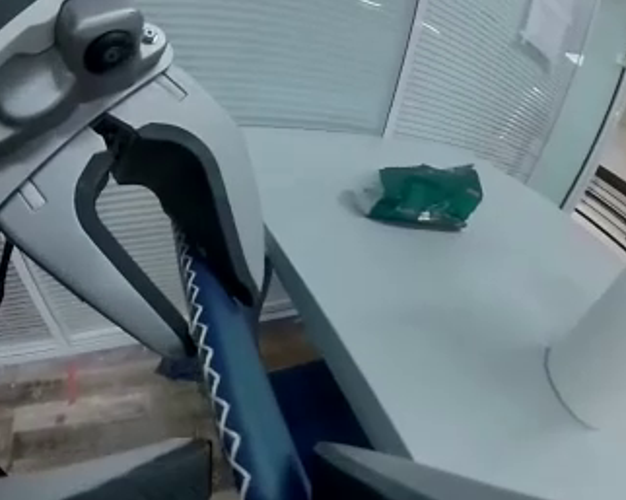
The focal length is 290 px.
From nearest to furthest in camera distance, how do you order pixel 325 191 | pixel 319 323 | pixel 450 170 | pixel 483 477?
pixel 483 477, pixel 319 323, pixel 450 170, pixel 325 191

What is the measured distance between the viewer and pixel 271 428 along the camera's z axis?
9.4 cm

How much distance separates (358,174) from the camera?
0.54 m

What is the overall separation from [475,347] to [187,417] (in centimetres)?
91.4

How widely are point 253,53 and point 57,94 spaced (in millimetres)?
706

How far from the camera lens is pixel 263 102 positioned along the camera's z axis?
719 mm

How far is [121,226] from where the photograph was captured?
2.295 feet

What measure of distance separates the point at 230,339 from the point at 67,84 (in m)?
0.11

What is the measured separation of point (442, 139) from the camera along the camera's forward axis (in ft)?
3.48

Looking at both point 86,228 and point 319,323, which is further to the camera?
point 319,323

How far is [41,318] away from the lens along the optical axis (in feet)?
2.33

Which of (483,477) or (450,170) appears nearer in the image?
(483,477)

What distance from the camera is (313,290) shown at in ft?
0.82

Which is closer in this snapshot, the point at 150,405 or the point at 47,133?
the point at 47,133

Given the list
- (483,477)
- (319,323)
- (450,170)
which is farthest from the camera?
(450,170)

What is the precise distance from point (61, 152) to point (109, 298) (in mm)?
58

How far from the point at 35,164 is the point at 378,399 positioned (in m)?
0.21

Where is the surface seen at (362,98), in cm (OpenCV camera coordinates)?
(15.2, -44.2, 83.8)

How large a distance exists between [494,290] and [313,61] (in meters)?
0.69

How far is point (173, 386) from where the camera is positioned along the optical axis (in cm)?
87.7

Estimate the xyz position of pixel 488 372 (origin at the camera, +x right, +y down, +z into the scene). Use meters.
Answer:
(0.148, 0.095, 0.216)

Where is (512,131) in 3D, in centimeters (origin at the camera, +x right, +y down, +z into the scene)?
(91.2, -55.5, 123.3)

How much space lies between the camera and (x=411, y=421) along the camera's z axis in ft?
0.55
